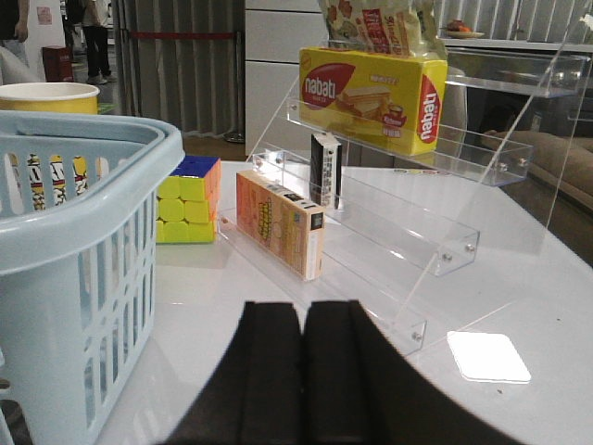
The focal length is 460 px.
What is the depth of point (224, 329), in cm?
42.4
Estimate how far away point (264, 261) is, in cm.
53.7
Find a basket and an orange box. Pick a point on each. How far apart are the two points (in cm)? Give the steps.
Basket: pixel (89, 234), depth ≈ 20.6 cm
Orange box: pixel (380, 99), depth ≈ 47.3 cm
Difference in the image plane ≈ 22.1 cm
Depth difference = 47.3 - 20.6 = 26.7 cm
Straight-line distance = √(difference in the image plane² + depth difference²) = √(22.1² + 26.7²) = 34.7 cm
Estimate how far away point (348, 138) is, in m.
0.525
